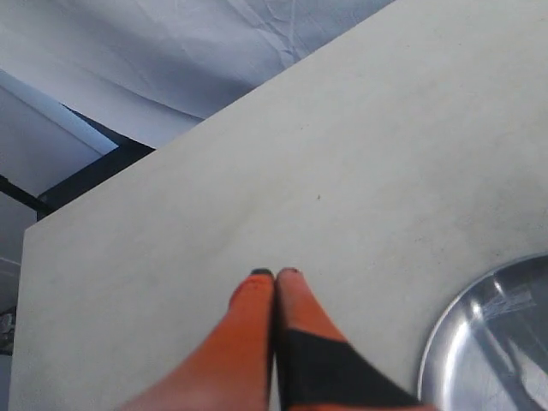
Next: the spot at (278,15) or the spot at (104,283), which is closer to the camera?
the spot at (104,283)
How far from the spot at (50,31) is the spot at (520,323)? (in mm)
about 724 millimetres
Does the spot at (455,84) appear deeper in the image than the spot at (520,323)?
yep
